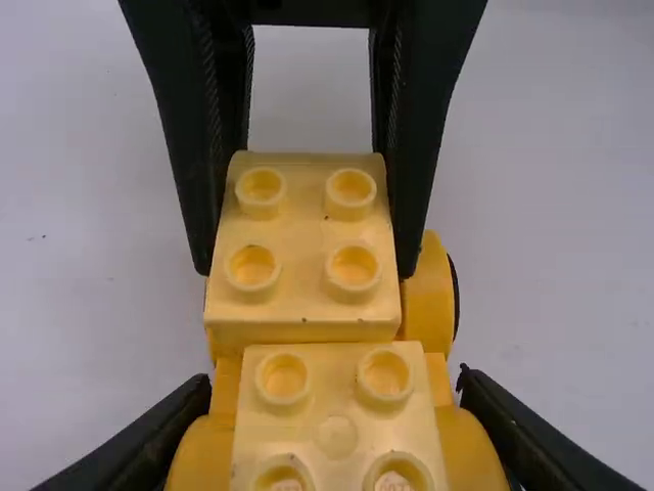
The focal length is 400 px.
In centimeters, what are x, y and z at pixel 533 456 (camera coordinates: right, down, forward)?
(3.1, 3.2, 6.1)

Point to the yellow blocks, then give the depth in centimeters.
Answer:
(337,435), 6.1 centimeters

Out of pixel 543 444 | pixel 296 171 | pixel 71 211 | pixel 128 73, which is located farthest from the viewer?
pixel 128 73

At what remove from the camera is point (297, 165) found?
8.5cm

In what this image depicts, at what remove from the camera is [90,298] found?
0.402ft

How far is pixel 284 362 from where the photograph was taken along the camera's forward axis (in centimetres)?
6.7

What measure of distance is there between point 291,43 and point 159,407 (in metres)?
0.220

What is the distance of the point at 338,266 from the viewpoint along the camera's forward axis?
71mm

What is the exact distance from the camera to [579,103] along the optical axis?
199 millimetres

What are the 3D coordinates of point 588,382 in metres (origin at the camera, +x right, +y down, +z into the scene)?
(0.070, 0.037, 0.109)

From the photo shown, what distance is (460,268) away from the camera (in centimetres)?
13.3

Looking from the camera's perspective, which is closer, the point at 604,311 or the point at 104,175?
the point at 604,311

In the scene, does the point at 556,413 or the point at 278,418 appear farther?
the point at 556,413

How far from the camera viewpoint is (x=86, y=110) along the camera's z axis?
0.186 meters

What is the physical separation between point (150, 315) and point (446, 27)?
0.108 m

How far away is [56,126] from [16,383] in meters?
0.123

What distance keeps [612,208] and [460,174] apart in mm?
59

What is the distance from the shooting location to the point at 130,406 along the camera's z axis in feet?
0.336
